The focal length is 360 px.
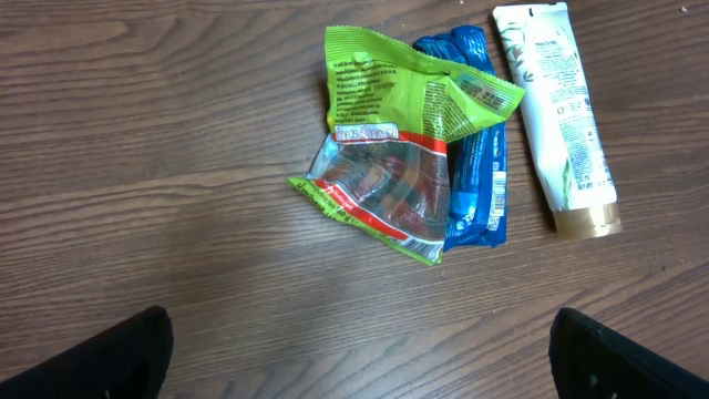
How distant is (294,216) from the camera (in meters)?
0.288

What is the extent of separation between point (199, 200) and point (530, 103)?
283 mm

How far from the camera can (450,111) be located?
0.812 feet

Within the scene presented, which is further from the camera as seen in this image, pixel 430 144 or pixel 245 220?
pixel 245 220

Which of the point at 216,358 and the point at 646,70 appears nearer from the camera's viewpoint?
the point at 216,358

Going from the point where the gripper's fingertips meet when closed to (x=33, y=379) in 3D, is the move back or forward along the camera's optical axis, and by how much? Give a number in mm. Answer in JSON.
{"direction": "back", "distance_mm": 36}

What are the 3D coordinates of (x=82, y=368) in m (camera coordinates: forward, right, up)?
(0.065, -0.050, -0.031)

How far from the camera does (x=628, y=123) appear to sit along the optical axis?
348 millimetres

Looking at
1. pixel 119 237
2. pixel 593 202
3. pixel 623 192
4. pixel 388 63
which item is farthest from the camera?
pixel 623 192

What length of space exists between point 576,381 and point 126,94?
31.6 cm

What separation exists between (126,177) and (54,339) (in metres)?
0.125

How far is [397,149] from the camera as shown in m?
0.268

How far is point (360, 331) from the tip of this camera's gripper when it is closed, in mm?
212

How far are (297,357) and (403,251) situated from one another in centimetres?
12.0

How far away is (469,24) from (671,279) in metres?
0.317

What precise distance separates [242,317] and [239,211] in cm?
8.3

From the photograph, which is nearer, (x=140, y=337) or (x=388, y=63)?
(x=140, y=337)

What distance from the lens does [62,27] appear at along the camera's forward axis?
0.262m

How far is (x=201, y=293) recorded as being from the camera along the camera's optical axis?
0.898 ft

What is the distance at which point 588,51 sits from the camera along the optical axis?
13.50 inches

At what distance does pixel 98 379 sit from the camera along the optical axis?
69 millimetres

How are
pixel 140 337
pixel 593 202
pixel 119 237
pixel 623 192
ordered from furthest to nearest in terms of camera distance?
1. pixel 623 192
2. pixel 593 202
3. pixel 119 237
4. pixel 140 337

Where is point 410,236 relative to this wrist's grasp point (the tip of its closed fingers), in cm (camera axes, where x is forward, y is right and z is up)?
(17.0, 4.1, 0.8)

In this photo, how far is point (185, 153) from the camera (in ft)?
0.902

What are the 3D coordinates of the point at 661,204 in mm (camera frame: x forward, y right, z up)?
(352, 302, -3)

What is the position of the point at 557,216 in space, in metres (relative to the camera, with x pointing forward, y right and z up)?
(0.309, 0.174, -0.014)

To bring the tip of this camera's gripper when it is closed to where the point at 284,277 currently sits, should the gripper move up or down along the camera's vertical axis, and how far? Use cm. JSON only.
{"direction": "down", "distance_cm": 2.7}
